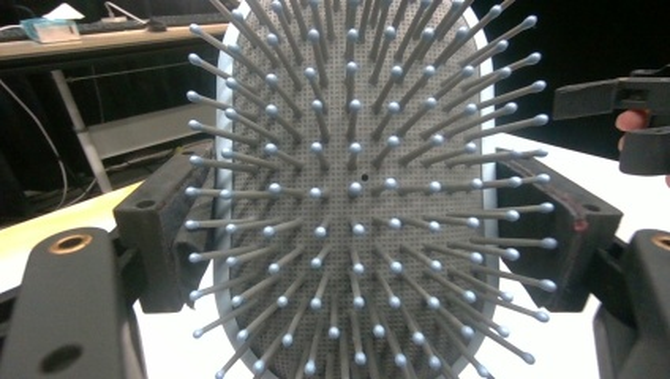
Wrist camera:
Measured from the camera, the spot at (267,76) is 8.0 centimeters away.
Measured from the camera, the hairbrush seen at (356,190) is 8.4 centimeters away.
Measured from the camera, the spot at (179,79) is 164.3 centimeters away.
